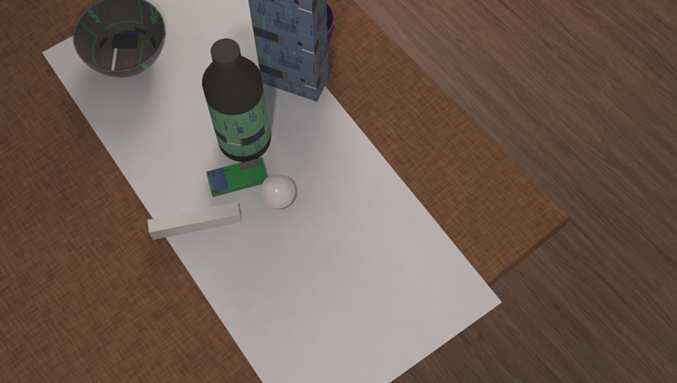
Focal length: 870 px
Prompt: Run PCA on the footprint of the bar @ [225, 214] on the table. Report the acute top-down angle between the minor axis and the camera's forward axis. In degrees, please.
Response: 12

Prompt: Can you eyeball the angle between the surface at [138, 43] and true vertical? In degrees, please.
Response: 90

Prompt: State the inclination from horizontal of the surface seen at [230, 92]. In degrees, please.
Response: 63

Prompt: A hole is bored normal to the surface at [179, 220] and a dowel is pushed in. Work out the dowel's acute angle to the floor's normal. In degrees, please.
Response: 0

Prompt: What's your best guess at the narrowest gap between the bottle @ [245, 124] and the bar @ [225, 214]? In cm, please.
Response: 6.3

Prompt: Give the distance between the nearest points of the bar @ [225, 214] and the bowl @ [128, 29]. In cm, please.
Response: 18.7

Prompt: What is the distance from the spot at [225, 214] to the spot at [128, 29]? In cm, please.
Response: 29.8

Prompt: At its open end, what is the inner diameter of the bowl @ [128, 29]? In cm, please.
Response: 10.8

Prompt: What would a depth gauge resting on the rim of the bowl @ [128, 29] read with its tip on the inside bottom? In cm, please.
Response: 4.3

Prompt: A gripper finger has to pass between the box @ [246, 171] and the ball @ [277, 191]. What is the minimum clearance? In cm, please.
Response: 0.6

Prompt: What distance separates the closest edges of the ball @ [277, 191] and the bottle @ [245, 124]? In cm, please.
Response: 3.9

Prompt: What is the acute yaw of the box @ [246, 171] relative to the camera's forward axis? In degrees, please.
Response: 74

